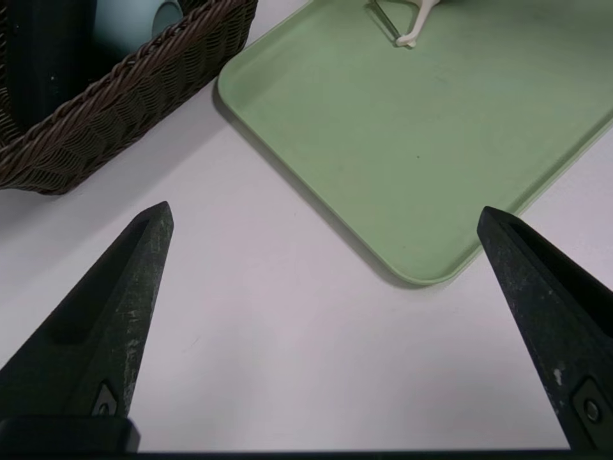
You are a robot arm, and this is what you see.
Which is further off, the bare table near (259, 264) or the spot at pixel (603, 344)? bare table near (259, 264)
